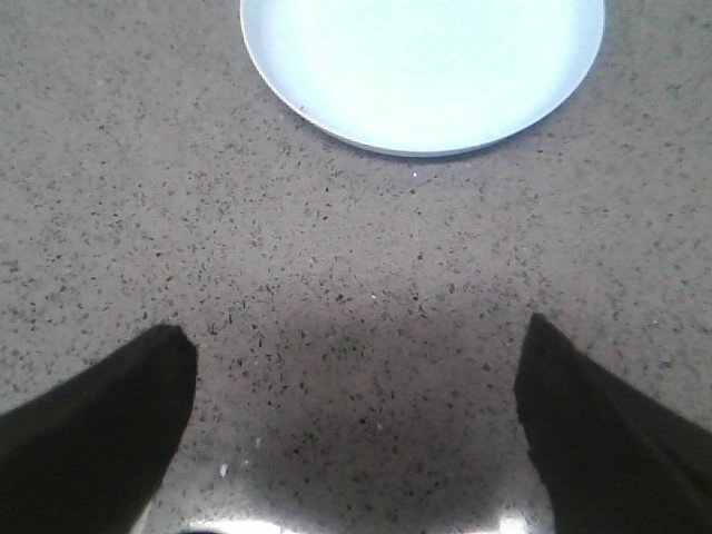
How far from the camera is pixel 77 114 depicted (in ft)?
0.928

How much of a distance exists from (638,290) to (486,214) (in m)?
0.072

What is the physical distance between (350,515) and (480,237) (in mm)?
128

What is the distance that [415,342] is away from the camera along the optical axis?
23.3 cm

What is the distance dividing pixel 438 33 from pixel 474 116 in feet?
0.185

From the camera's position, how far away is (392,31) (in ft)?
0.978

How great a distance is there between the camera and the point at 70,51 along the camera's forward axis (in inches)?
11.76

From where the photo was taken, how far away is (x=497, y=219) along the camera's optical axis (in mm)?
253

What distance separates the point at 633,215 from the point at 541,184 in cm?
4.3

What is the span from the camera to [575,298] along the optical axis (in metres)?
0.238

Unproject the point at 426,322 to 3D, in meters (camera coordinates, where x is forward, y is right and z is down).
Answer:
(0.236, 0.030, 0.035)

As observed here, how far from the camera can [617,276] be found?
24.1 cm

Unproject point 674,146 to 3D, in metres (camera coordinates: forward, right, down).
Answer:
(0.265, 0.153, -0.046)

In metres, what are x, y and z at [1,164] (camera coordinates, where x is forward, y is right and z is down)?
(0.273, -0.176, -0.039)

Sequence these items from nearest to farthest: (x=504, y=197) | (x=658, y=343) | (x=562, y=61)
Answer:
(x=658, y=343) → (x=504, y=197) → (x=562, y=61)

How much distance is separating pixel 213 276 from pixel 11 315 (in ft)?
0.293

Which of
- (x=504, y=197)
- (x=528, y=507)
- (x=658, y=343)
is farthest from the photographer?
(x=504, y=197)

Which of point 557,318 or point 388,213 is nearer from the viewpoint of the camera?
point 557,318

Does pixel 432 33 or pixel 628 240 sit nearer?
pixel 628 240

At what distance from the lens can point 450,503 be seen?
209 millimetres

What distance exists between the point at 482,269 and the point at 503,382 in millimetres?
49

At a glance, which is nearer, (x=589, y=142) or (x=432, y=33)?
(x=589, y=142)

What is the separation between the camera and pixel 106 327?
0.240 metres
